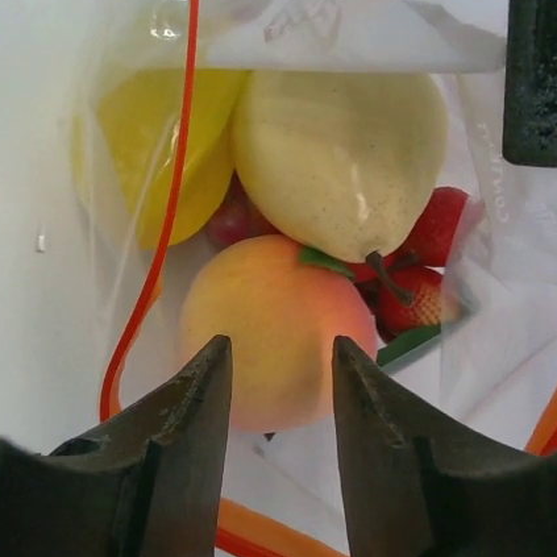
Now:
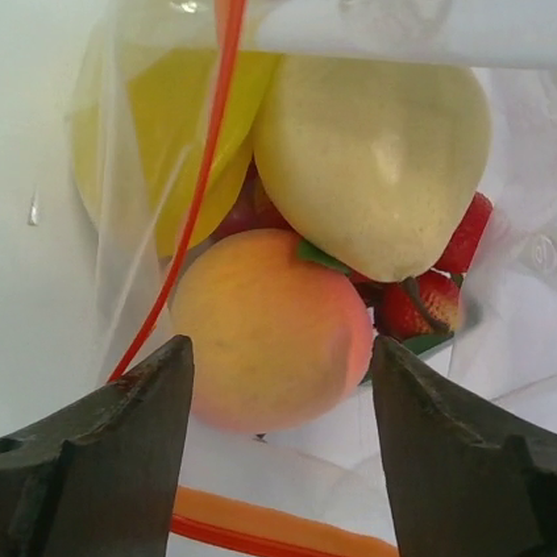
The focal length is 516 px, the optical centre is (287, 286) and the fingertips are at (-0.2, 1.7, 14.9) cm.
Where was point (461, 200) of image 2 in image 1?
[421, 190]
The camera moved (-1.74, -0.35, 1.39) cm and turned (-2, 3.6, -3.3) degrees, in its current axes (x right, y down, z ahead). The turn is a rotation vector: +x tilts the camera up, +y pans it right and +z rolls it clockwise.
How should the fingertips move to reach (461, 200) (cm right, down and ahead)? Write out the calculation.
In image 1: (421, 190)
Lens distortion: small
With the camera's turn undone = (421, 190) rotated by (2, -3.6, 3.3) degrees = (393, 180)
Disparity in x = 393 - 461 = -68 px
Pixels from centre = 393 - 287 = 106 px
Depth = (focal length · move right - pixels from centre · move ahead) / disparity = (516 · (-1.74) - 106 · 1.39) / (-68) = (-897.84 - 147.34) / (-68) = -1045.18 / (-68) = 15.4 cm
Right of the camera = (x - centre x) · depth / focal length = (461 - 287) · 15.4 / 516 = 5.2 cm
Down from the camera = (y - centre y) · depth / focal length = (200 - 286) · 15.4 / 516 = -2.6 cm
From the fingertips = (right, down, depth) - fingertips = (5.2, -2.6, 15.4) - (-0.2, 1.7, 14.9) = (5.4, -4.3, 0.5) cm
If I closed now, would that point be between the fingertips? no
